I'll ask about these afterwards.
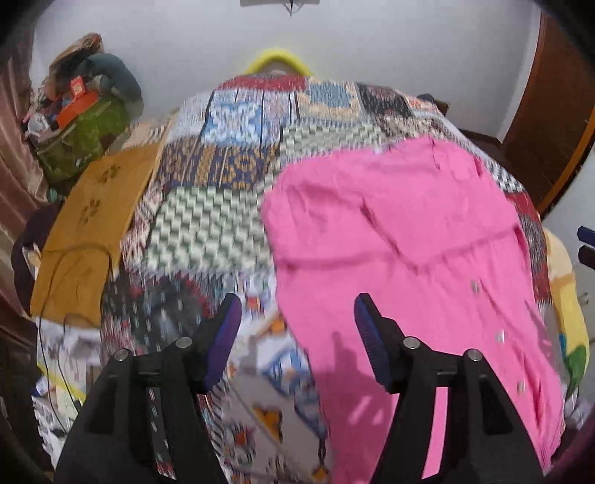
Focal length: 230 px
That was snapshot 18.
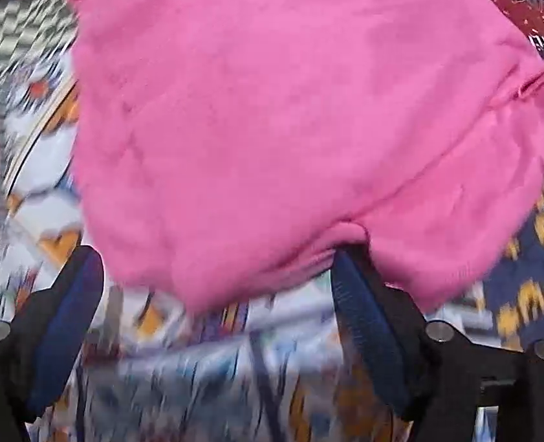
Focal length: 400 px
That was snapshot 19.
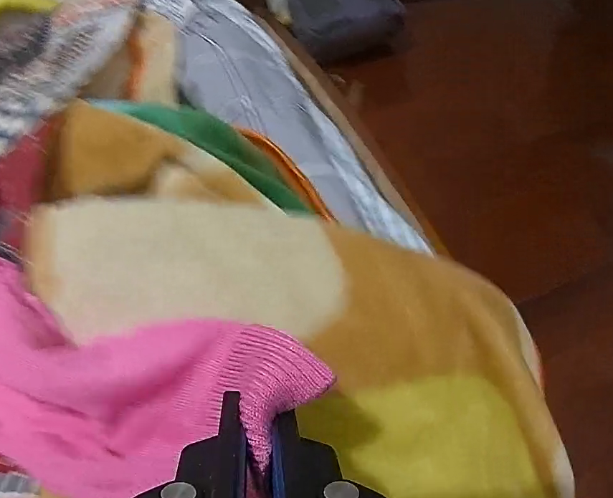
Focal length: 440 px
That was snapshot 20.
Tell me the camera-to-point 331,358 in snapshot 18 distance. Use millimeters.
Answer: 159
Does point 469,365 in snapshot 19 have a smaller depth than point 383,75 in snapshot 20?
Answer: yes
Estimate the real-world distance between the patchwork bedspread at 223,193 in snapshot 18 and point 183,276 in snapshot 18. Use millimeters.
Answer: 183
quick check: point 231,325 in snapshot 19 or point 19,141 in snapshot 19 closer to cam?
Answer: point 231,325 in snapshot 19
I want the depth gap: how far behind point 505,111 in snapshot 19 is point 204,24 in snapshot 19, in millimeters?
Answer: 37
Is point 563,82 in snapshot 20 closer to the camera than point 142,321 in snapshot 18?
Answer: no
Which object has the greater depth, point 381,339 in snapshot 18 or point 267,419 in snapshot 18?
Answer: point 267,419 in snapshot 18
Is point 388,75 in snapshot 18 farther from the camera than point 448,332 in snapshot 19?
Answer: yes
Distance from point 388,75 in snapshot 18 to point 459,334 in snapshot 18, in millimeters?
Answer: 1567
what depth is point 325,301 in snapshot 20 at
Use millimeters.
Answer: 179
